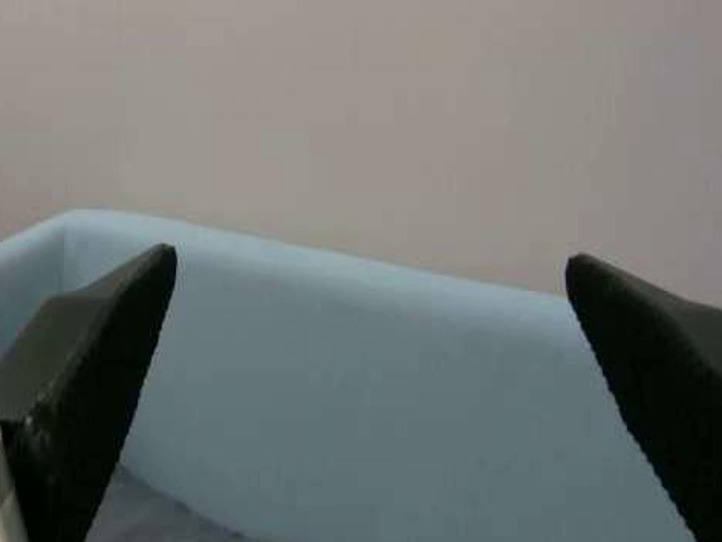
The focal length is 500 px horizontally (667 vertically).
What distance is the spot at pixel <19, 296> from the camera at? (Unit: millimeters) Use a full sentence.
The camera is separated from the spot at pixel <19, 296> by 896mm.
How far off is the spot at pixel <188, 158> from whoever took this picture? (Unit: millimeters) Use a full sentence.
The distance between the lens and the spot at pixel <188, 158> is 1004mm.
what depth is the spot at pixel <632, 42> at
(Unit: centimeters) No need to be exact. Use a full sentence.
The distance from the camera to the spot at pixel <632, 42> is 72cm.
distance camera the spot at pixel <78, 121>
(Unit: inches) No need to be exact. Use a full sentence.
From the lens, the spot at pixel <78, 121> is about 43in away.
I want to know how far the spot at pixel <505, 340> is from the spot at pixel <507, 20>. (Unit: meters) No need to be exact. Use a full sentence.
Measured in 3D, the distance from the spot at pixel <505, 340> to the spot at pixel <507, 20> is 0.37m.
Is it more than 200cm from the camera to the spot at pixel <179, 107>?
no
